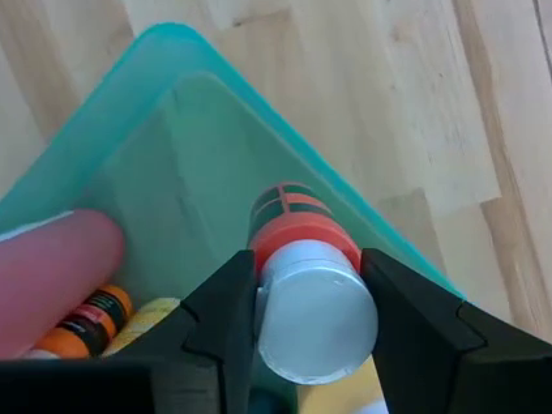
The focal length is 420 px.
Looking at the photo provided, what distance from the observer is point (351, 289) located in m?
0.09

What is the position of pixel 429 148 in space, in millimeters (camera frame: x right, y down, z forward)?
(91, -35, 249)

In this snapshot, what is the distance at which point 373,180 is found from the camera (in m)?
0.25

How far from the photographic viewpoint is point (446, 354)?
0.06m

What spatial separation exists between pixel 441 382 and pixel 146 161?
0.728 ft

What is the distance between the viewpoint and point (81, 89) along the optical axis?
24.8 centimetres

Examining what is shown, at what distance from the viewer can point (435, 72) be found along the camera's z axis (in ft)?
0.79

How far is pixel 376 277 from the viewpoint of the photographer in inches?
3.56

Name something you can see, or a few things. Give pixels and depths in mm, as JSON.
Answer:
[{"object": "red bottle", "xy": [303, 293], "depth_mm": 87}, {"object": "teal bin", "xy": [155, 123], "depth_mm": 250}]

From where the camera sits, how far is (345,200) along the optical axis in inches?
10.02

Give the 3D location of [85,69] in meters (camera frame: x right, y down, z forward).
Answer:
(-0.111, -0.080, 0.246)

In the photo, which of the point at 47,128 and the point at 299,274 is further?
the point at 47,128

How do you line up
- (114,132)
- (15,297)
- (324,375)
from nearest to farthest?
1. (324,375)
2. (15,297)
3. (114,132)

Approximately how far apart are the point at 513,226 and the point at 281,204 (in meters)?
0.19

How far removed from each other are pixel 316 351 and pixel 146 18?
22.0 cm

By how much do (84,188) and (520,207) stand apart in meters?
0.26

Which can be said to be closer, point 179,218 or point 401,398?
point 401,398

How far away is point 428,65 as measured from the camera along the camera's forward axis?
0.792 ft
